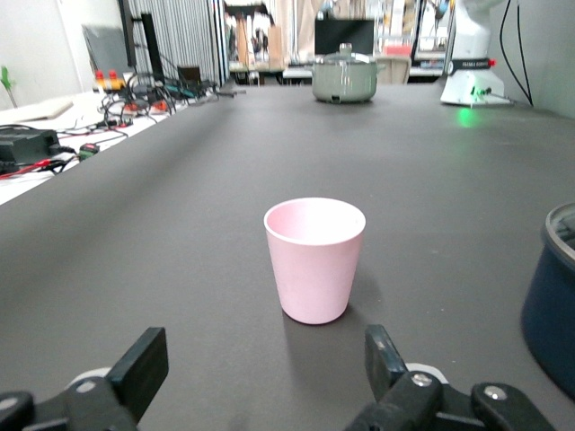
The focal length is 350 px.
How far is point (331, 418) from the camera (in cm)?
20.6
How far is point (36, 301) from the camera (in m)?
0.309
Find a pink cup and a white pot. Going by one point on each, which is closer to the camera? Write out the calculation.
Pink cup: at (314, 233), depth ≈ 29.8 cm
White pot: at (344, 74), depth ≈ 122.2 cm
Depths: 29.8 < 122.2
Closer: pink cup
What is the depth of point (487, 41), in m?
1.103
